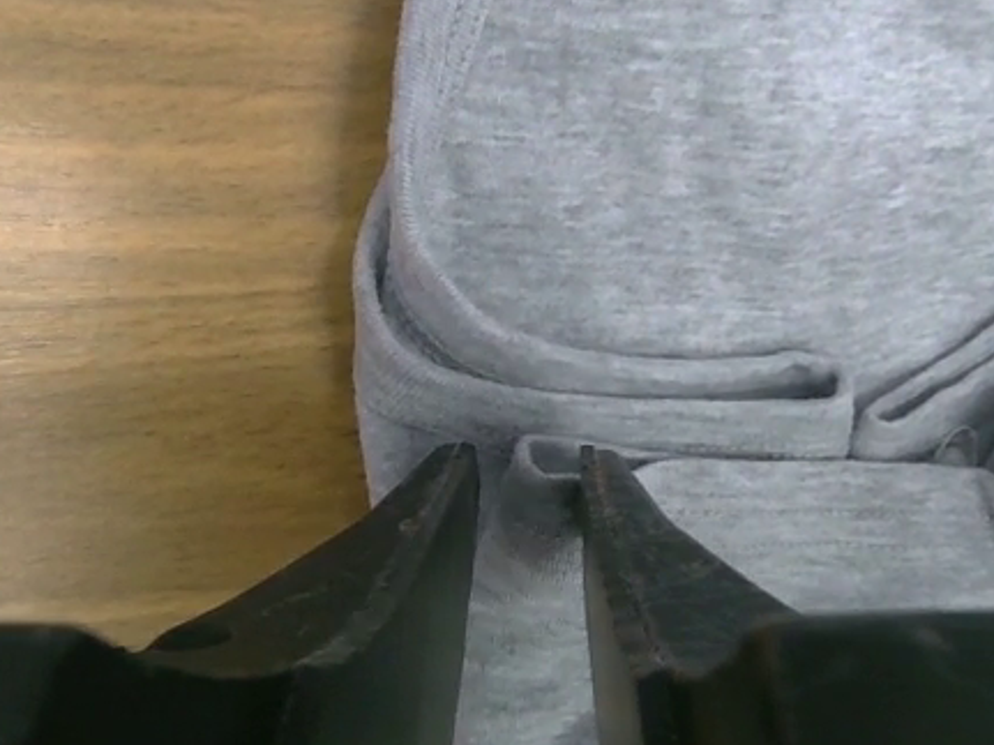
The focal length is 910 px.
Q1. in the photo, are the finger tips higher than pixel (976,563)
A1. yes

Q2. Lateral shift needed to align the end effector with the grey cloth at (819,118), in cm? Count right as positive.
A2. 5.5

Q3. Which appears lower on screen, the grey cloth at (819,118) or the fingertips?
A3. the fingertips

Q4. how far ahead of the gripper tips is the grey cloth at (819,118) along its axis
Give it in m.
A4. 0.062

